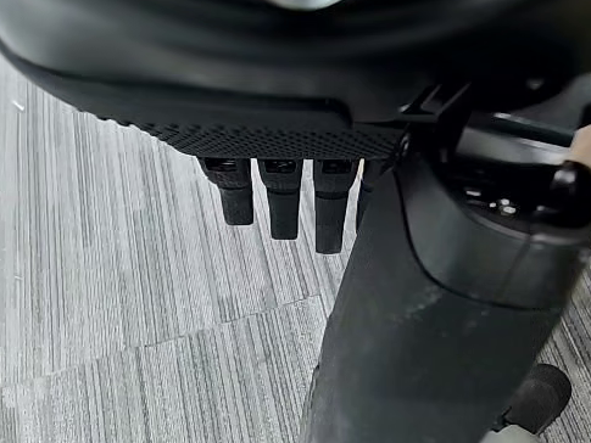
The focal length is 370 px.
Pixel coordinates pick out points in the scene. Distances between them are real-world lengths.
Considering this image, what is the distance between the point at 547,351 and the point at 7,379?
873mm

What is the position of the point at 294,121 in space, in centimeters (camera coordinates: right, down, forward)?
(0.0, -1.7, 6.3)

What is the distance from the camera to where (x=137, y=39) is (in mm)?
50

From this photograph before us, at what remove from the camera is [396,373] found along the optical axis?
0.064 m

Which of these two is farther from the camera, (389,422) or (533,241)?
(389,422)

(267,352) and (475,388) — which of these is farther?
(267,352)

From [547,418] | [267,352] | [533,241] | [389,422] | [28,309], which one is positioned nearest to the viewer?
[533,241]

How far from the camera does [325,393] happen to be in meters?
0.077

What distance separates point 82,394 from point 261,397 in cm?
31.1

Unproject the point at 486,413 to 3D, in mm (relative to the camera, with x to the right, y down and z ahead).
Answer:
(35, 35, 66)

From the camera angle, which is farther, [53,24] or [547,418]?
[547,418]

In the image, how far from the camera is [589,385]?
46.0cm

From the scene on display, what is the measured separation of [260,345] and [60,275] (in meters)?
0.419

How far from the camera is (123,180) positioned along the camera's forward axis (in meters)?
0.755

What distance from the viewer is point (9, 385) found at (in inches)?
26.28

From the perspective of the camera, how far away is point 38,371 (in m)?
0.664

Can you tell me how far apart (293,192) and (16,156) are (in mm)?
933

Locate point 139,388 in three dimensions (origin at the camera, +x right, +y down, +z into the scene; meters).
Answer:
(-0.252, 0.272, 0.611)

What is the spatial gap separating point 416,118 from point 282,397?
1.863 feet

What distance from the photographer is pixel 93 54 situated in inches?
2.05

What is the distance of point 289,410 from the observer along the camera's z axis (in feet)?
1.786

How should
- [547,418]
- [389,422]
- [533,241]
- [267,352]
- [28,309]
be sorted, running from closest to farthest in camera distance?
[533,241], [389,422], [547,418], [267,352], [28,309]

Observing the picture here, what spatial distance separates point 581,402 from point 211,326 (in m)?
0.535
